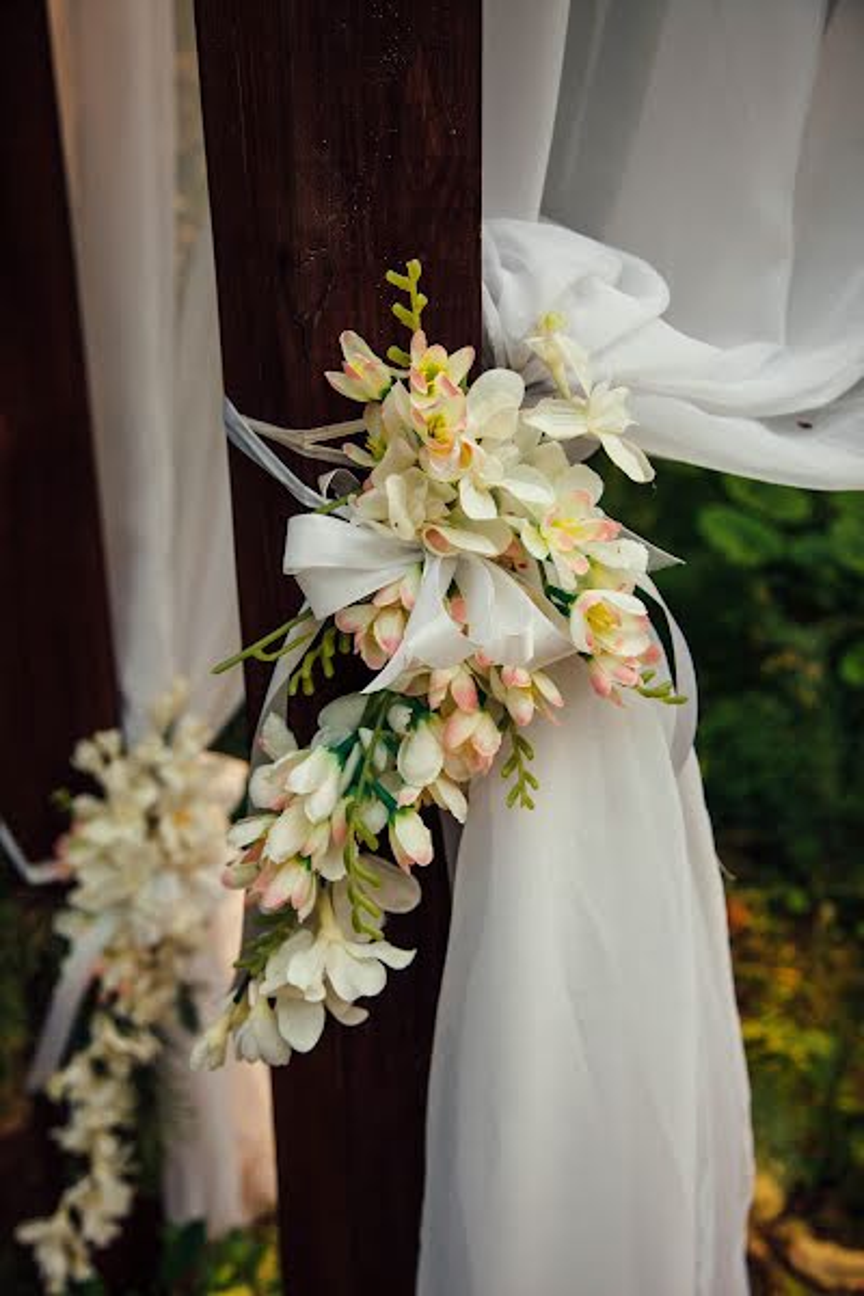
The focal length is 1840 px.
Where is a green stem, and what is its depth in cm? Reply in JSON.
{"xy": [264, 644], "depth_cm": 94.9}
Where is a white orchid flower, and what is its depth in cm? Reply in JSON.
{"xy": [331, 962], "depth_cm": 97.4}
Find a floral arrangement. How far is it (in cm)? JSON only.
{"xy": [433, 644], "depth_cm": 90.8}
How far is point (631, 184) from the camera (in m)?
1.084
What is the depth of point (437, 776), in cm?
95.9
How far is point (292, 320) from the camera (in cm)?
97.3
